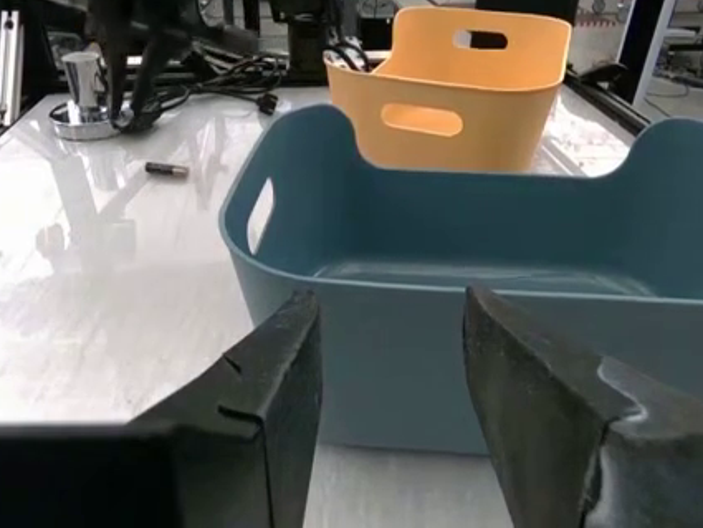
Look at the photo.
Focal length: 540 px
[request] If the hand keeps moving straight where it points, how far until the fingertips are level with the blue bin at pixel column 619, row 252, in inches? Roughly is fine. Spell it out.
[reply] Nine inches
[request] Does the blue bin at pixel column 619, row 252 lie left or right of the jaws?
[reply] Right
